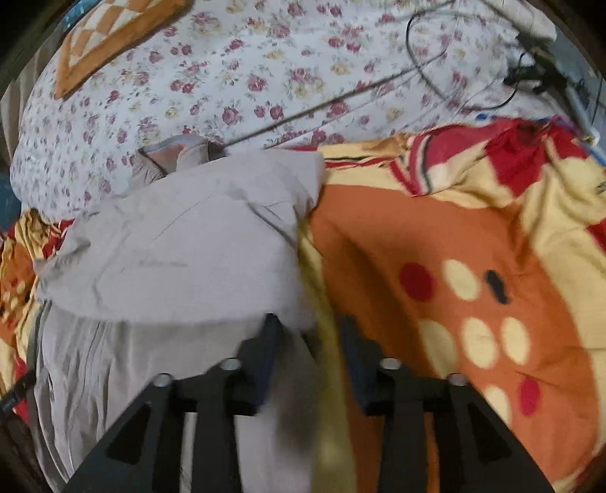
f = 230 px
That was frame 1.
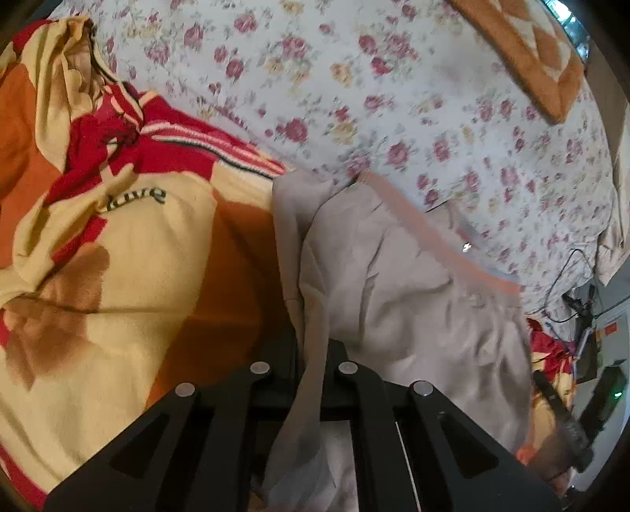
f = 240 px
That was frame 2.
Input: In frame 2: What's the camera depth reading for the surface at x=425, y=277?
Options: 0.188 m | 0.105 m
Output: 0.188 m
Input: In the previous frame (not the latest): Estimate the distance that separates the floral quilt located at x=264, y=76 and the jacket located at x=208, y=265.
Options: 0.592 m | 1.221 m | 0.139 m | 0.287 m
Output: 0.287 m
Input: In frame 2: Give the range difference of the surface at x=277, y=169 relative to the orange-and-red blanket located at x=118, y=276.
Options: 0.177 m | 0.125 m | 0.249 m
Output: 0.125 m
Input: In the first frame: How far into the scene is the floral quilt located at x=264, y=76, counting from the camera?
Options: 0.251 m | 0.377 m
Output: 0.251 m
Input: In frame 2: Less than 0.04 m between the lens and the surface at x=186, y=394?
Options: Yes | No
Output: No
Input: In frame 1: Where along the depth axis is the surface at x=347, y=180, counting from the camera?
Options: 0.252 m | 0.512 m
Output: 0.252 m
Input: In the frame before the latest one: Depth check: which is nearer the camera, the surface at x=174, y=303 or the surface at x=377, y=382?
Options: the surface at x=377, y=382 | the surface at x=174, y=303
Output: the surface at x=377, y=382
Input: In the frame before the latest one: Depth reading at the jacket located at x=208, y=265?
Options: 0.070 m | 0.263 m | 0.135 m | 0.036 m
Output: 0.135 m
